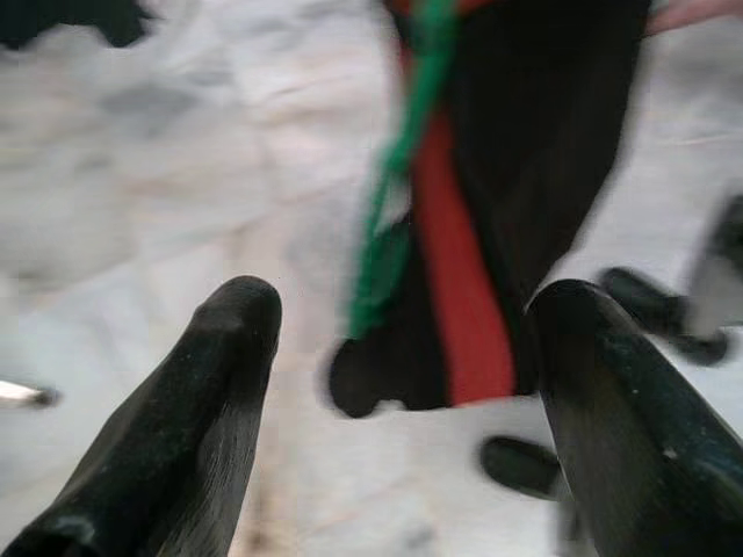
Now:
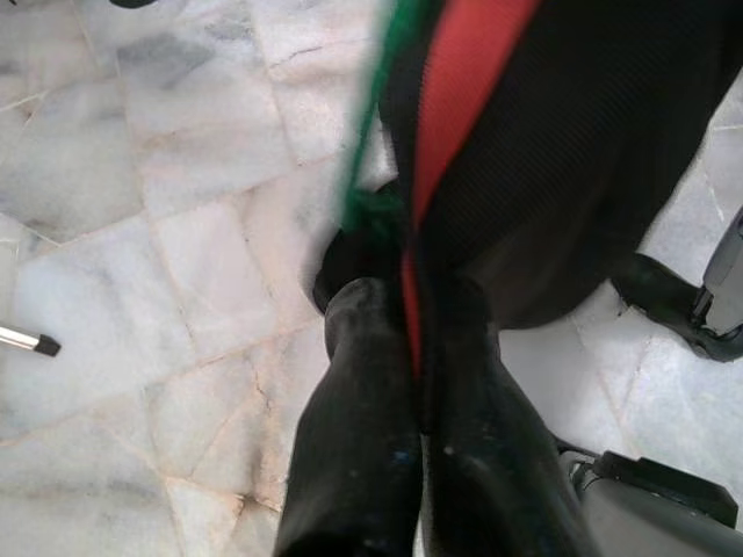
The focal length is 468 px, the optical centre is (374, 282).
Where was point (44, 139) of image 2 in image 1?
[31, 192]
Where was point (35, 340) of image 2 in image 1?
[30, 394]
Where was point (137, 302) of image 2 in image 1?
[132, 348]
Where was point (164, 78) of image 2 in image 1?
[147, 126]
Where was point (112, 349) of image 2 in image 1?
[109, 397]
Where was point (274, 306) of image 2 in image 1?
hidden
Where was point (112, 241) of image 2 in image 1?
[104, 289]
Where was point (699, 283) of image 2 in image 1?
[680, 291]
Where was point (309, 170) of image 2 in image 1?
[295, 206]
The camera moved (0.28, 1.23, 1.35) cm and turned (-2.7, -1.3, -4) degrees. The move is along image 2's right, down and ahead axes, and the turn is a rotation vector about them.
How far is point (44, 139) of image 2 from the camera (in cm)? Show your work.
Same point in image 1: (31, 192)
Lens distortion: small
Without the rotation = (31, 192) rotated by (2.7, 1.3, 4) degrees = (51, 147)
Shift in y = 147 - 139 = 8 px, too small to triangulate
Estimated depth ~ 82.6 cm
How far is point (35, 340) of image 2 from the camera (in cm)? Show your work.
Same point in image 1: (30, 394)
Lens distortion: small
Without the rotation = (30, 394) rotated by (2.7, 1.3, 4) degrees = (43, 346)
Shift in x = 43 - 35 = 8 px, too small to triangulate
Estimated depth ~ 72.0 cm
